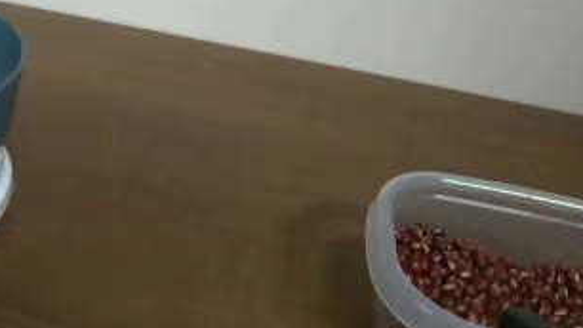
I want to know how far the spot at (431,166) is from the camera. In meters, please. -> about 0.506 meters
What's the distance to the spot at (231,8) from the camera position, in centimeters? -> about 61.1 centimeters
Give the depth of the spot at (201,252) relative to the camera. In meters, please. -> about 0.368 meters
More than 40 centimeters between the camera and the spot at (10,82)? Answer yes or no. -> no
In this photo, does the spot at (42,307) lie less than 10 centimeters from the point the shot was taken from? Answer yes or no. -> no
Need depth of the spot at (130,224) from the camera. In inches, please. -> about 14.7 inches
